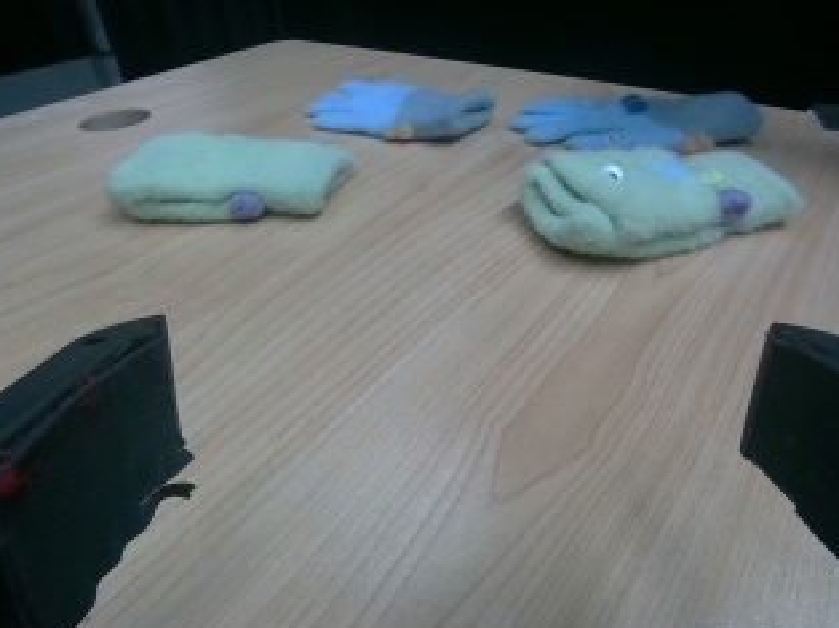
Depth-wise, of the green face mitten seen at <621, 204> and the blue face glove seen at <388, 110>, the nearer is the green face mitten.
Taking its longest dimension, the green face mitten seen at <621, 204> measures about 124 mm.
